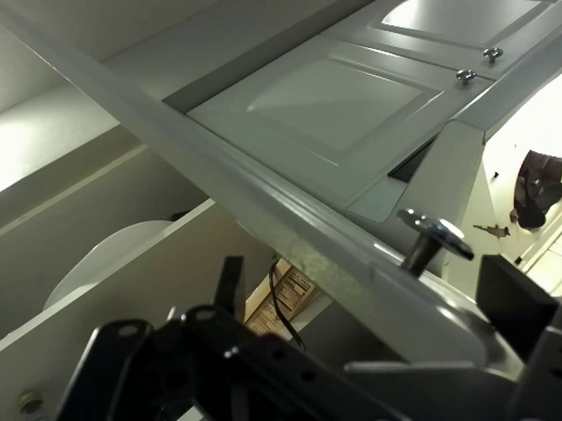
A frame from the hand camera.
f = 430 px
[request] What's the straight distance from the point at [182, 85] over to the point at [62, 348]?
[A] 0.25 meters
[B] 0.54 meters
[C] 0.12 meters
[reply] [B]
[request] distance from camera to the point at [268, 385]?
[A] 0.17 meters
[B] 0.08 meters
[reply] [B]
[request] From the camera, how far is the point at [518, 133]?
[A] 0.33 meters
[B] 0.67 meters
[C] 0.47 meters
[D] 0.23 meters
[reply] [B]
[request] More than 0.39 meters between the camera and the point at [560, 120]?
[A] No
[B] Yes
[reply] [B]
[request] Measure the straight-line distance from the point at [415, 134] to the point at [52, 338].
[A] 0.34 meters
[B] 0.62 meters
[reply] [B]
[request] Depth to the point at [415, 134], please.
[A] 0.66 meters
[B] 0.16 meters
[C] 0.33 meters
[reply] [A]
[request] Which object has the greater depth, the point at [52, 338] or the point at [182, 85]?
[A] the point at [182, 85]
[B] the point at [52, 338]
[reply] [A]
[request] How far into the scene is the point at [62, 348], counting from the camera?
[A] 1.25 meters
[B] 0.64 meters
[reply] [B]
